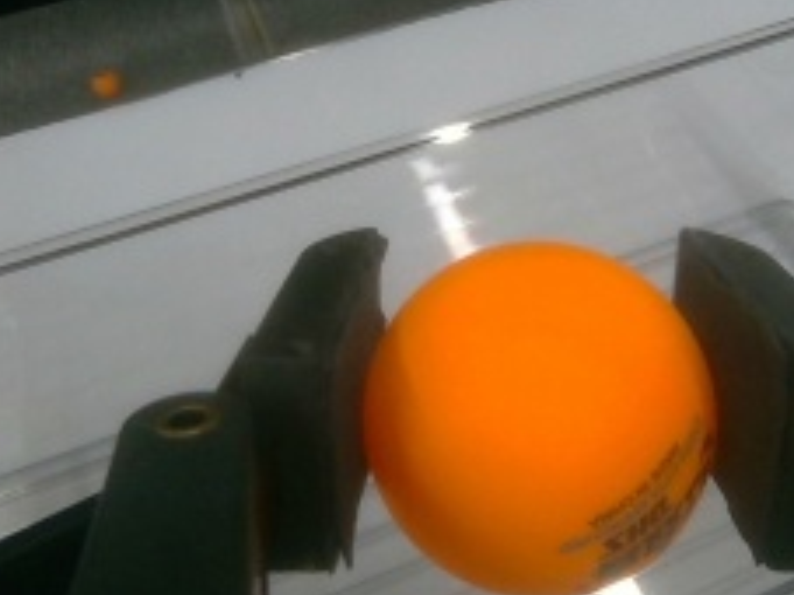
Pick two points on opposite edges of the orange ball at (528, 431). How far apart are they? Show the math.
Real span ≈ 3.9 cm
Endpoints: (417, 543), (664, 295)
Apparent span = √((664 - 417)² + (543 - 295)²) = 350 px
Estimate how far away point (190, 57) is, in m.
1.210
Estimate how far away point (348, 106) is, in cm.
25.5
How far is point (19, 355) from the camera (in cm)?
19.9
